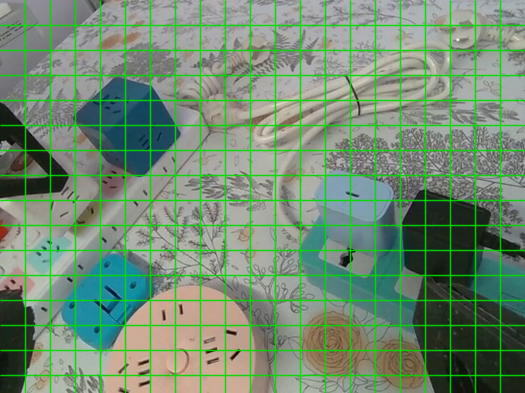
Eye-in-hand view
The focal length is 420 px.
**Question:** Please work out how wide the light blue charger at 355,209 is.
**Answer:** 4.6 centimetres

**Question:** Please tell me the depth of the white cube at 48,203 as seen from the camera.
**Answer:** 31.1 centimetres

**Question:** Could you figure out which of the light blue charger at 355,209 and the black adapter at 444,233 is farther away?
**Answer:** the light blue charger

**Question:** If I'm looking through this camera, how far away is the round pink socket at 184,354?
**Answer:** 25.6 centimetres

